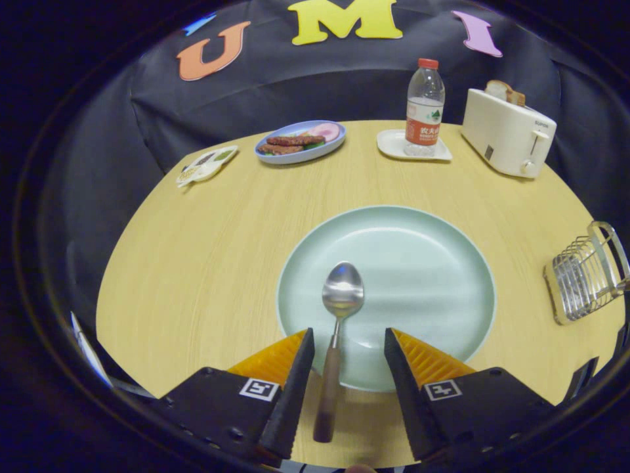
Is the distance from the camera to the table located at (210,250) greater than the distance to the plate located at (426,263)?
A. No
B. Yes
B.
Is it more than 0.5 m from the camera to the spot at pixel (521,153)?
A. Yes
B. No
B.
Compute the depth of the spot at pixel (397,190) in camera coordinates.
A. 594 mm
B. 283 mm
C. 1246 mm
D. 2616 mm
B.
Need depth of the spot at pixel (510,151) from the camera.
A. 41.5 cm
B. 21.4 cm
B.
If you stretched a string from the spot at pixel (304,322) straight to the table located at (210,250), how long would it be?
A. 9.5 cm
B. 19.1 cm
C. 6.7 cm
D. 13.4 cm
B.
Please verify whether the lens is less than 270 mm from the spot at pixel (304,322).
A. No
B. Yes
B.
